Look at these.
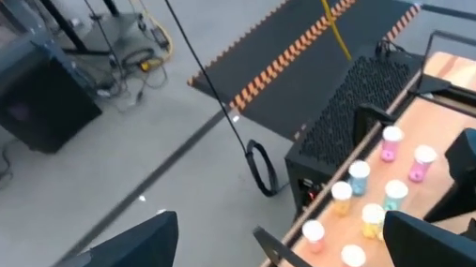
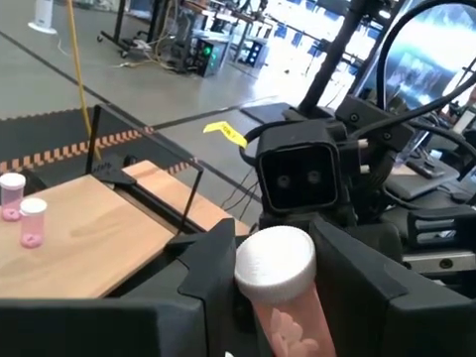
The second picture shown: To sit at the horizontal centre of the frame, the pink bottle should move right.
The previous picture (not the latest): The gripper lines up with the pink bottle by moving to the right.
